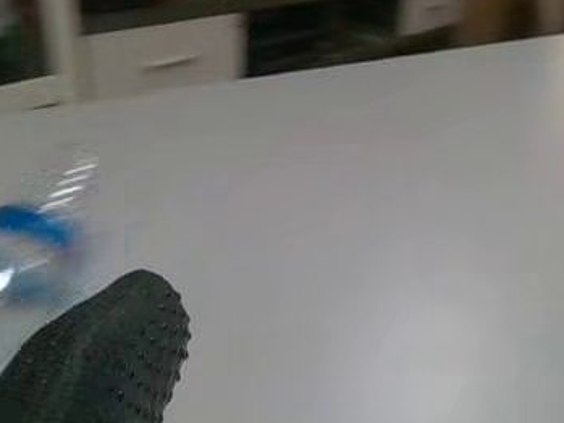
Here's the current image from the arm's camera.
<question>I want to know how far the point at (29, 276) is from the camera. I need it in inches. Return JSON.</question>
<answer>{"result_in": 12.6}</answer>
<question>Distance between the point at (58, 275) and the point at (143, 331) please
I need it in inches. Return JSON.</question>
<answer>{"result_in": 10.3}</answer>
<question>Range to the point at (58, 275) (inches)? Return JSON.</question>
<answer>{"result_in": 13.0}</answer>
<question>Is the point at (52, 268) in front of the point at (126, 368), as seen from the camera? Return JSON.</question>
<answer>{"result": false}</answer>
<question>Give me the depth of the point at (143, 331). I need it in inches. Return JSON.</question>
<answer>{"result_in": 3.4}</answer>
